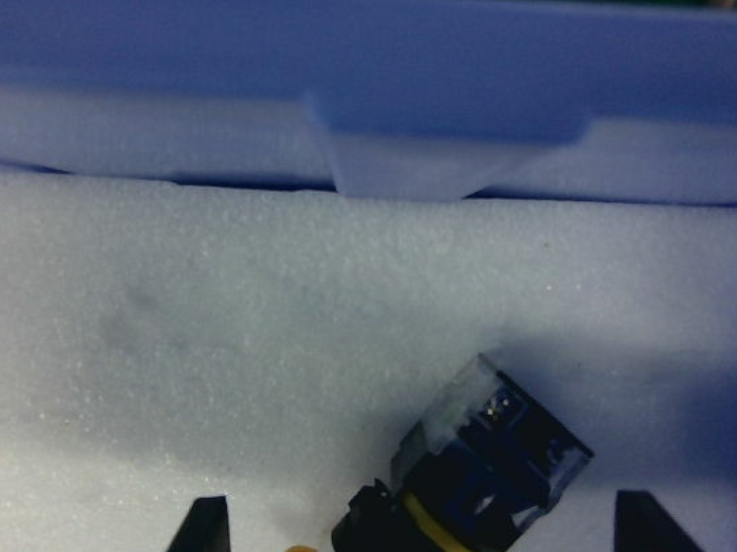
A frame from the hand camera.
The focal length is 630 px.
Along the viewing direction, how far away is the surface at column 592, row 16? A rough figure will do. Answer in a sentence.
In camera coordinates, the surface at column 592, row 16 has a depth of 7 centimeters.
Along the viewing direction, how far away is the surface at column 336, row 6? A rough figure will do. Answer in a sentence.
In camera coordinates, the surface at column 336, row 6 has a depth of 7 centimeters.
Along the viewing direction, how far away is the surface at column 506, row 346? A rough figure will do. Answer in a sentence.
In camera coordinates, the surface at column 506, row 346 has a depth of 18 centimeters.
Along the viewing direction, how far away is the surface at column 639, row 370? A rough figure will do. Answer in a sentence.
In camera coordinates, the surface at column 639, row 370 has a depth of 18 centimeters.
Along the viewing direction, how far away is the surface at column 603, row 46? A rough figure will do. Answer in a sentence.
In camera coordinates, the surface at column 603, row 46 has a depth of 7 centimeters.
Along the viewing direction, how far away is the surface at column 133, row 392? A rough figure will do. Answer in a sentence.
In camera coordinates, the surface at column 133, row 392 has a depth of 18 centimeters.
